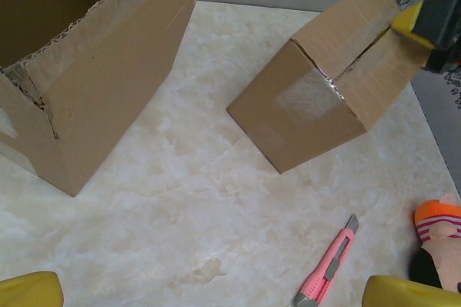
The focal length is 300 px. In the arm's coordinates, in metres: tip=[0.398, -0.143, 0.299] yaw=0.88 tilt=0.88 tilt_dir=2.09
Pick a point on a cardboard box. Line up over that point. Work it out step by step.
Cardboard box: at (325, 89)
Spot straight below the gripper: (110, 288)
Gap right in the picture: about 0.183 m
Gap up in the picture: about 0.206 m
Picture right, in the arm's axes = (cos(yaw), sin(yaw)) = (cos(0.88), sin(0.88)) = (0.637, 0.771)
Picture up, in the arm's axes = (-sin(yaw), cos(yaw)) = (-0.771, 0.637)
Move = gap right * picture right + gap up * picture up = 0.183 * (0.637, 0.771) + 0.206 * (-0.771, 0.637) = (-0.042, 0.272) m
Goal = tip + move = (0.398, -0.143) + (-0.042, 0.272) = (0.356, 0.129) m
Length of the move = sqrt((-0.042)^2 + 0.272^2) = 0.275 m
Lined up to begin with (within 0.02 m)? 0.275 >= 0.02, so no
